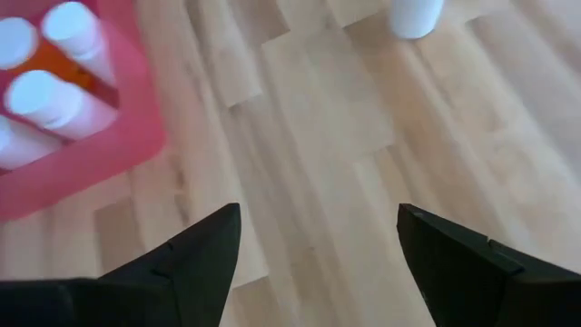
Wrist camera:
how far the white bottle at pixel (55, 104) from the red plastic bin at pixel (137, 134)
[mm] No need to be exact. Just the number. 59
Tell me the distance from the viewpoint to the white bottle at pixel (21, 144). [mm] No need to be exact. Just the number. 234
